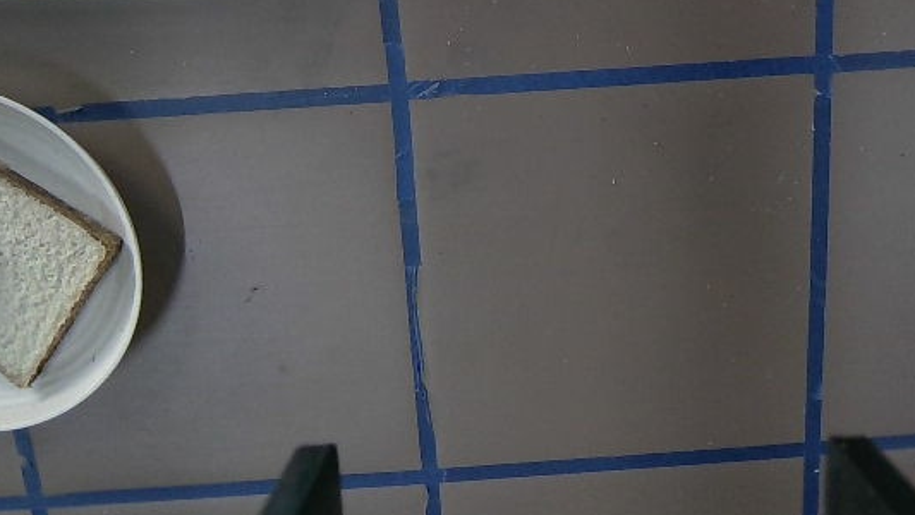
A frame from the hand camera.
To point straight at the plate near [6, 131], the robot's hand shifts in its camera picture up.
From the viewpoint of this photo, the plate near [6, 131] is 43.1 cm away.
Relative to my fingers, the plate near [6, 131] is on my left.
Seen from the wrist camera, the bread near [43, 254] is offset from the fingertips by 27.4 cm left.
